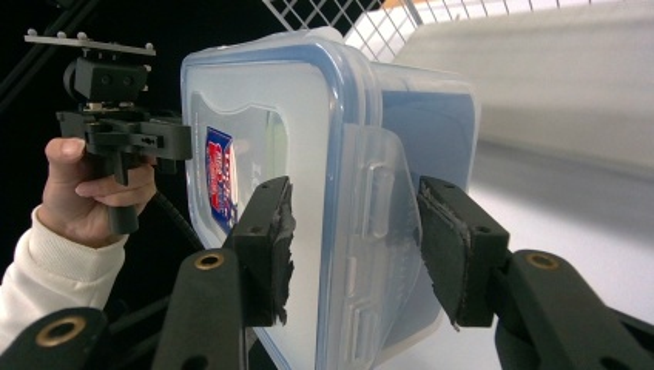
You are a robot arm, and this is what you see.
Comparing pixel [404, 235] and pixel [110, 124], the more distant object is pixel [110, 124].
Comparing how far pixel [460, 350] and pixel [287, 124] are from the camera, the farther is pixel [460, 350].
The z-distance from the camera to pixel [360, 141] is 8 cm.
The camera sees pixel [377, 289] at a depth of 10 cm.
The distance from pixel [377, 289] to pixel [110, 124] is 23 cm.
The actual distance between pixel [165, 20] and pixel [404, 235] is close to 118 cm.
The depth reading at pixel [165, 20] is 102 cm.
